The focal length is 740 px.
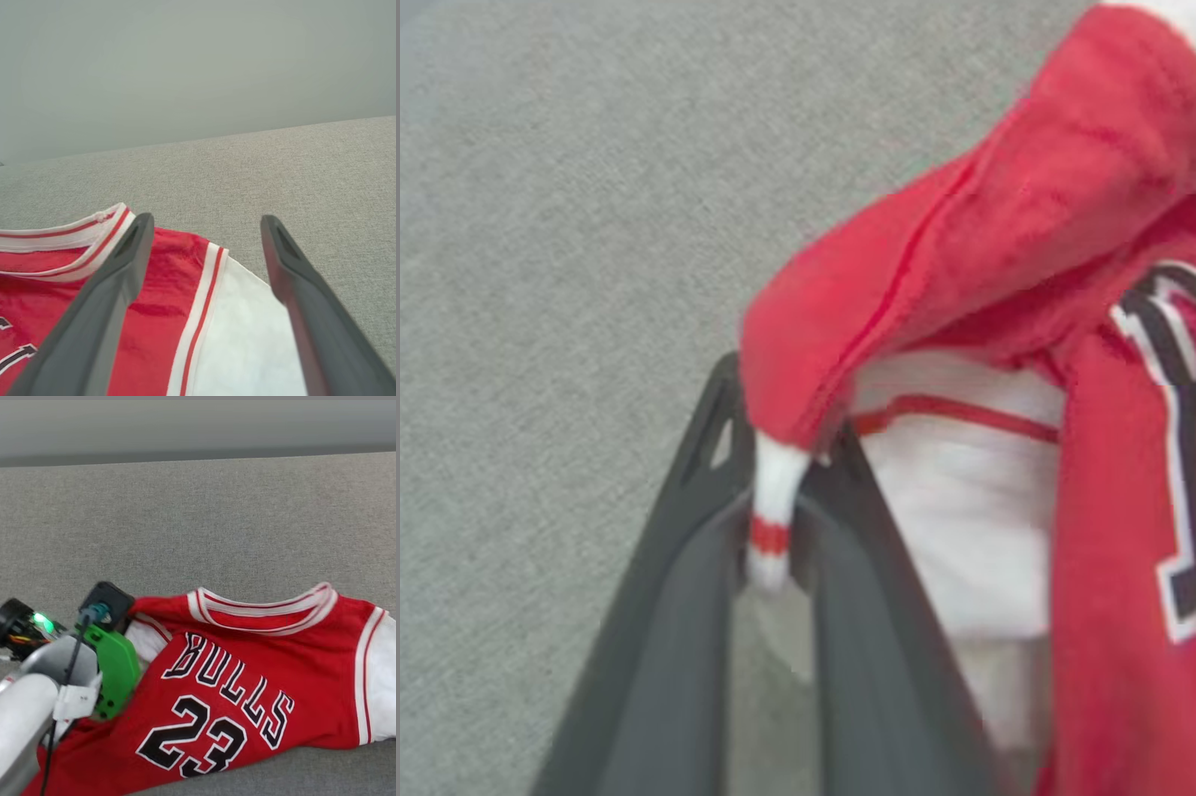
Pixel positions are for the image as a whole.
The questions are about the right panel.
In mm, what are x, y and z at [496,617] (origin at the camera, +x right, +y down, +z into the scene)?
(-79, 57, 190)

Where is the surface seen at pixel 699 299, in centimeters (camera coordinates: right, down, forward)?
(-2.8, -2.9, 20.6)

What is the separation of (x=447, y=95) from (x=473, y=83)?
0.46 inches

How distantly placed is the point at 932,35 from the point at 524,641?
0.690 feet

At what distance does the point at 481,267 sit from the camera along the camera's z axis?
0.22 m

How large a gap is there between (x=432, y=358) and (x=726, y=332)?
0.09 metres

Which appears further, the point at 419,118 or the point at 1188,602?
the point at 419,118

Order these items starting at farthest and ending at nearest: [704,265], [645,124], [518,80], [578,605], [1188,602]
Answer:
1. [518,80]
2. [645,124]
3. [704,265]
4. [578,605]
5. [1188,602]

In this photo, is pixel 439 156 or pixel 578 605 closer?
pixel 578 605

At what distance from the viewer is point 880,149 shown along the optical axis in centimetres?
21.0

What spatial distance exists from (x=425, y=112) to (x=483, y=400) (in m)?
0.13

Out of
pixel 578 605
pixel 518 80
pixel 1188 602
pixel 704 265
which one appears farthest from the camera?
pixel 518 80

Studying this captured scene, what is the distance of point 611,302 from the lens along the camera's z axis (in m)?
0.21

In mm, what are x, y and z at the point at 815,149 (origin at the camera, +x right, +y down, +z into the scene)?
(6, -75, 214)

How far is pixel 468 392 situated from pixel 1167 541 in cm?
18.1

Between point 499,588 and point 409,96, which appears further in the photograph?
point 409,96

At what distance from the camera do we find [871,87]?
21.8 cm

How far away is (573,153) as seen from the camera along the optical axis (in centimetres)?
23.2

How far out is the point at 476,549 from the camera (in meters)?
0.20

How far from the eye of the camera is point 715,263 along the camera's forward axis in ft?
0.68

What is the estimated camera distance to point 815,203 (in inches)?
8.21

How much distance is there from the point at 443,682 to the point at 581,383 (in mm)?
85

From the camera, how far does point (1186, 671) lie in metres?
0.13
